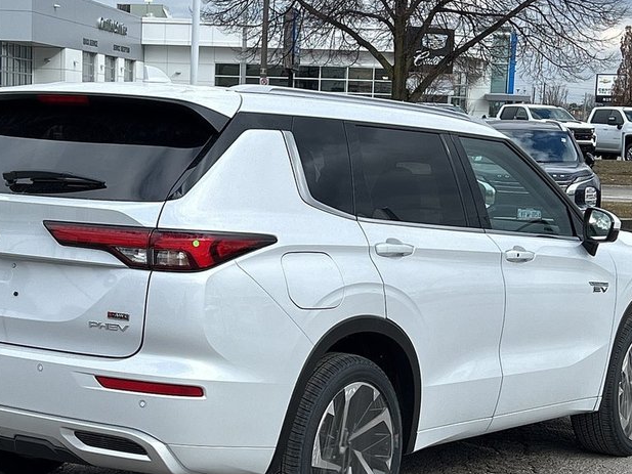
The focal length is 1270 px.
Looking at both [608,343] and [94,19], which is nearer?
[608,343]

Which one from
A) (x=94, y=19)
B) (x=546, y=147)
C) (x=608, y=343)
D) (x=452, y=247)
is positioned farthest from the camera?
(x=94, y=19)

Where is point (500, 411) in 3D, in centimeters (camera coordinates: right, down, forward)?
(83, 79, 578)

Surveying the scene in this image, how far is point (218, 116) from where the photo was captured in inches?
182

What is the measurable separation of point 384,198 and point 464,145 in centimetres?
81

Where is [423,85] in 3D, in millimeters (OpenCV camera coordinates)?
(2906, -4101, 34831)

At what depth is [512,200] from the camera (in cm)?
606

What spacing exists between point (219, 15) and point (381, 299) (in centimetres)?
3267

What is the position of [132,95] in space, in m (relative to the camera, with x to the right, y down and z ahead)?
(-0.67, -0.52, 4.64)

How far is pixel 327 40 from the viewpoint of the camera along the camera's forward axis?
37.4m

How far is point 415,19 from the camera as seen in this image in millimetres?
35016

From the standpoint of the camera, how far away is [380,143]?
5327mm

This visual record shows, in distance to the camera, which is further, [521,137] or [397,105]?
[521,137]

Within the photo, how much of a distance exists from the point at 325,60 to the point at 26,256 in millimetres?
40891

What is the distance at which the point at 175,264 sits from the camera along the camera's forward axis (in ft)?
14.1

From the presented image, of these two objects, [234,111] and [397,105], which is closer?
[234,111]

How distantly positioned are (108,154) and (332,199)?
0.89 m

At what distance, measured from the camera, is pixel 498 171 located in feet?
19.9

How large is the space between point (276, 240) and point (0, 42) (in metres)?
65.4

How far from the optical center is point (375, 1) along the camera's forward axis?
3388cm

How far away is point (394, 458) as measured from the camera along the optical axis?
5103 millimetres

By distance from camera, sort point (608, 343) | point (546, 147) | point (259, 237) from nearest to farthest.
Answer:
point (259, 237), point (608, 343), point (546, 147)

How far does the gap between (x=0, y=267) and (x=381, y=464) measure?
66.1 inches
